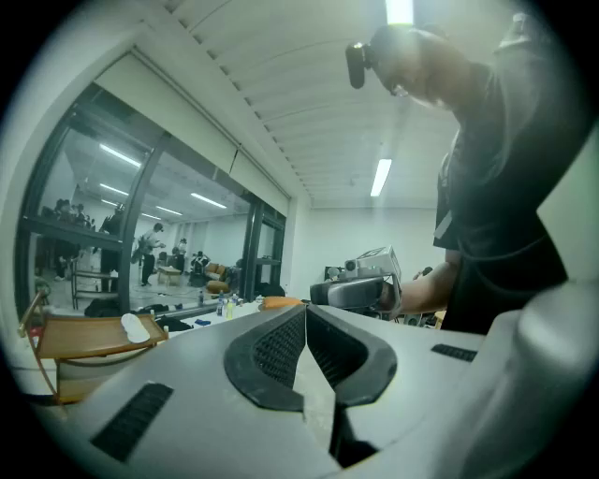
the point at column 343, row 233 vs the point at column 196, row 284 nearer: the point at column 196, row 284
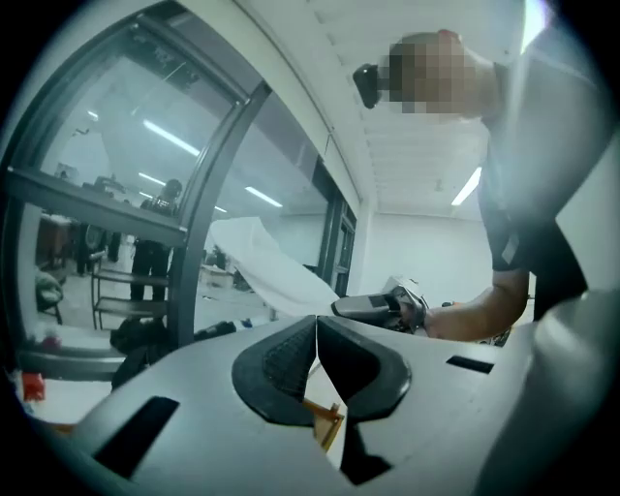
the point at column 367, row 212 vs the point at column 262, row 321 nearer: the point at column 262, row 321
